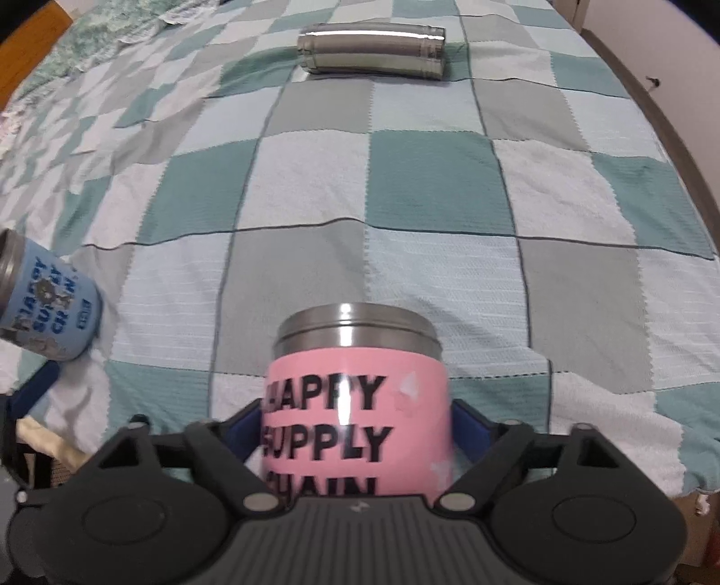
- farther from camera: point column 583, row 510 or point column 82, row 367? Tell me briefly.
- The more distant is point column 82, row 367.
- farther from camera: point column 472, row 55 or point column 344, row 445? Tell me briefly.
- The more distant is point column 472, row 55.
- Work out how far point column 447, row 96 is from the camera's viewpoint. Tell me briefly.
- 26.0 cm, roughly.
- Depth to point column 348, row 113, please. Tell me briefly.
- Depth: 26.6 cm.
